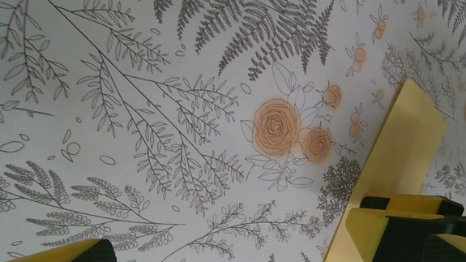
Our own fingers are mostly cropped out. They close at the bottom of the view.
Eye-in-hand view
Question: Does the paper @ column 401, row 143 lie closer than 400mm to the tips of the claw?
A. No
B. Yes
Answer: B

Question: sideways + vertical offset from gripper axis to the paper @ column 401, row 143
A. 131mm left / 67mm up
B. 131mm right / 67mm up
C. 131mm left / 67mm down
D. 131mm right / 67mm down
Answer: D

